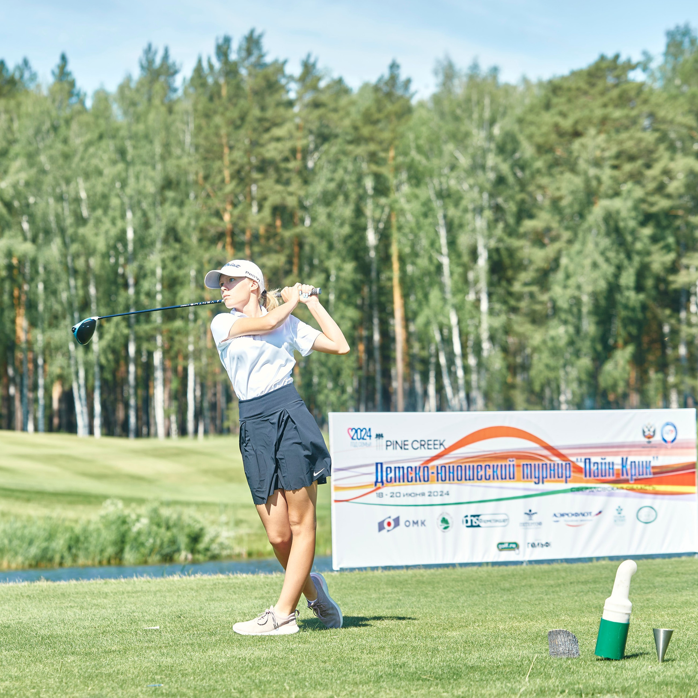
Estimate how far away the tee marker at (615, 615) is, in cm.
998.0
